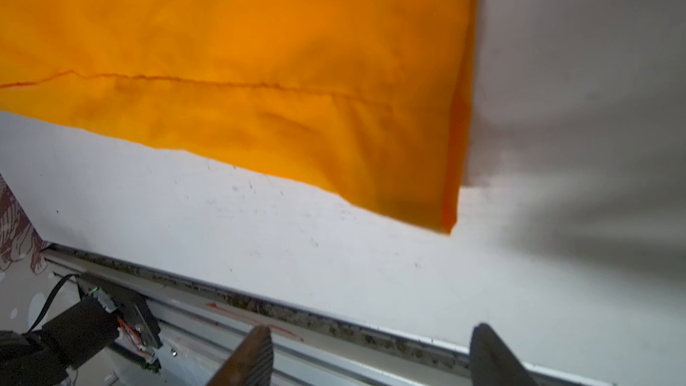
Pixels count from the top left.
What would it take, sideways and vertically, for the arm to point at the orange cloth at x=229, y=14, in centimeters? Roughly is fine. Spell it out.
five centimetres to the left, eight centimetres up
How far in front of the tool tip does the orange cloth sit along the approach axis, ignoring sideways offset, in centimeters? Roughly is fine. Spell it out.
seven centimetres
